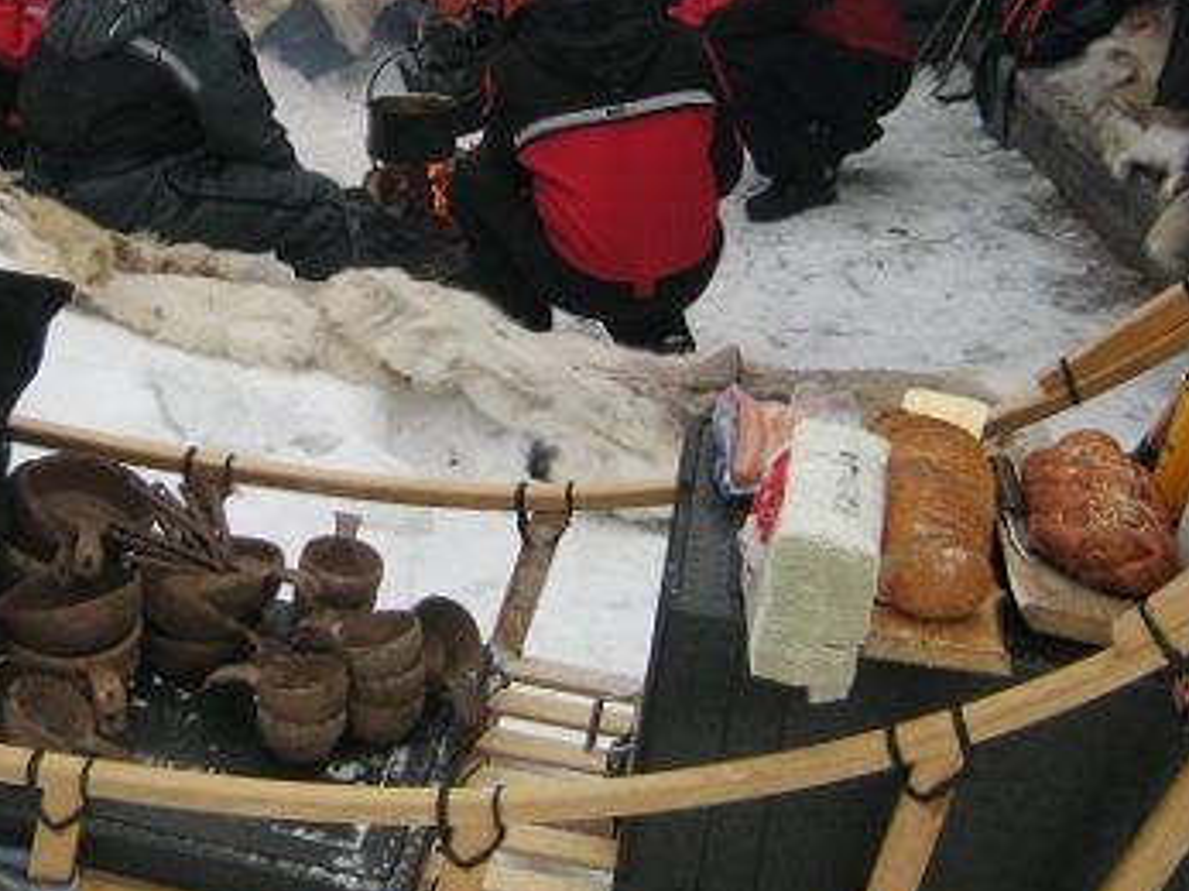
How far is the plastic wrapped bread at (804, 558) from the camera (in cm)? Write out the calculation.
Opposite edges: (832, 419), (811, 703)
Physical span: about 31.3 cm
Span in pixels = sqrt((832 - 811)^2 + (703 - 419)^2) = 285 px
Focal length: about 1950 px
Distance from the camera = focal length * physical span / span in pixels = 1950 * 31.3 / 285 = 214.2 cm
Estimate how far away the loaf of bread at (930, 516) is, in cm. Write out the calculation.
Opposite edges: (937, 418), (935, 623)
Physical span: about 24.2 cm
Span in pixels = sqrt((937 - 935)^2 + (623 - 418)^2) = 205 px
Distance from the camera = focal length * physical span / span in pixels = 1950 * 24.2 / 205 = 230.2 cm
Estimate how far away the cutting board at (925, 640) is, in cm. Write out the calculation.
Opposite edges: (861, 656), (1006, 639)
Physical span: about 16.5 cm
Span in pixels = sqrt((1006 - 861)^2 + (656 - 639)^2) = 146 px
Distance from the camera = focal length * physical span / span in pixels = 1950 * 16.5 / 146 = 220.4 cm
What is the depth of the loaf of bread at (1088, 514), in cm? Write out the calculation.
Opposite edges: (1097, 430), (1097, 593)
Physical span: about 19.5 cm
Span in pixels = 593 - 430 = 163 px
Distance from the camera = focal length * physical span / span in pixels = 1950 * 19.5 / 163 = 233.3 cm
